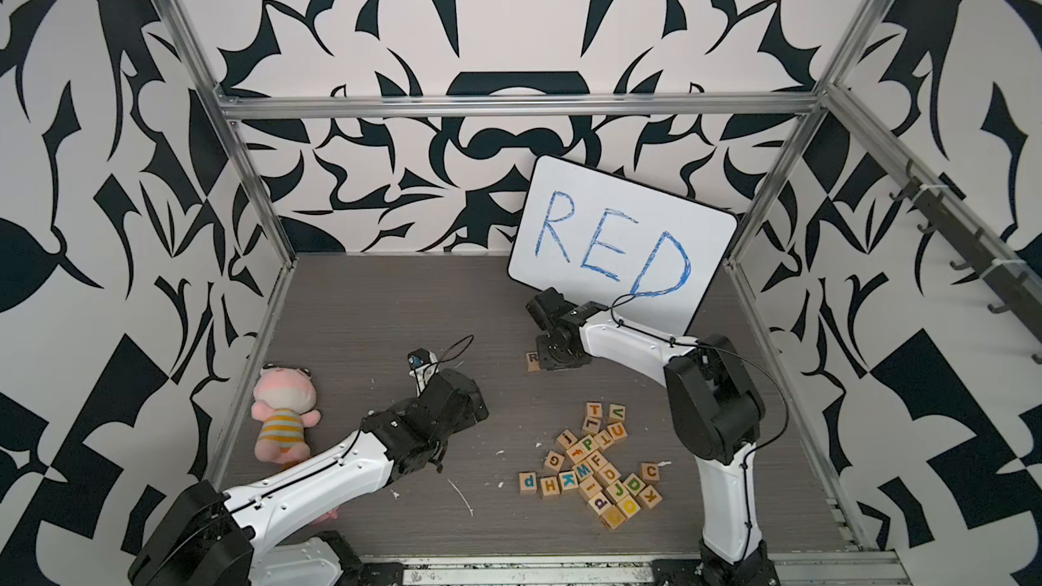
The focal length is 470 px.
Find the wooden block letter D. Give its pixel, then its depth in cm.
(633, 483), 83.6 cm
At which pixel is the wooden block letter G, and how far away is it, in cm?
(553, 462), 85.9 cm
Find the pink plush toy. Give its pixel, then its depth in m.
(286, 397), 0.893 m
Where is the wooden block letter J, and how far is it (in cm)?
(618, 490), 83.1 cm
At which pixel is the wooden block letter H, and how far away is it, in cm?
(549, 485), 83.5 cm
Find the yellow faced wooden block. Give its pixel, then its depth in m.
(612, 516), 0.804 m
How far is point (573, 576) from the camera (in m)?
0.770
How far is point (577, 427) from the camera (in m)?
0.932
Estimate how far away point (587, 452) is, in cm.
87.5
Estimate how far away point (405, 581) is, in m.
0.769
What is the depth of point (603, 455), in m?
0.870
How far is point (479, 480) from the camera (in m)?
0.867
